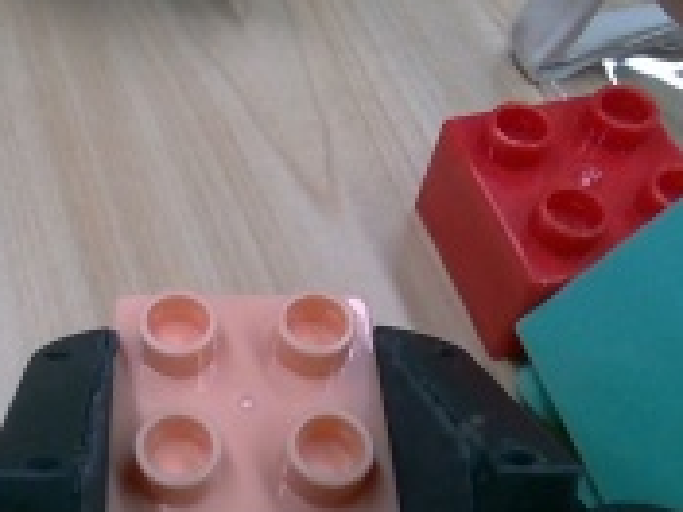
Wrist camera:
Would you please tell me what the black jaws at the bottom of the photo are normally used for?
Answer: They are normally used for gripping and holding objects.
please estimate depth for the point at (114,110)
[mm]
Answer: 151
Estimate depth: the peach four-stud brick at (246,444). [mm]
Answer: 85
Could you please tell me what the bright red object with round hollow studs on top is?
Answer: It is a toy building brick.
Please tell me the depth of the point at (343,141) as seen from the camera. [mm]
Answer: 154
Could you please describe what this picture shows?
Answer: A black gripper is around a peach toy brick above a light wood-grain surface, with a red brick and a teal object to the right and a shiny silvery item partly visible at the top right.
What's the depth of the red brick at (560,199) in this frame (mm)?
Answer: 122
